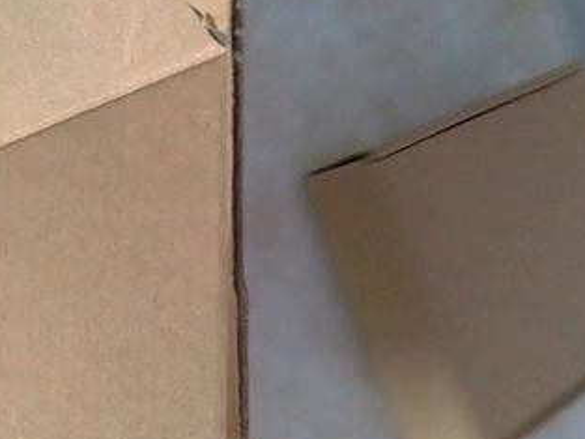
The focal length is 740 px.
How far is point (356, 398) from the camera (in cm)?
36.5
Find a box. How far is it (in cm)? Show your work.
Pixel: (494, 258)
Opposite edges: (440, 121), (558, 406)
Size in the image = sqrt((558 - 440)^2 + (406 - 121)^2) = 308 px
Physical size: about 14.8 cm
Depth = focal length * physical size / size in the image = 740 * 14.8 / 308 = 35.6 cm
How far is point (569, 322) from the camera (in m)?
0.359
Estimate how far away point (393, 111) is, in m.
0.386
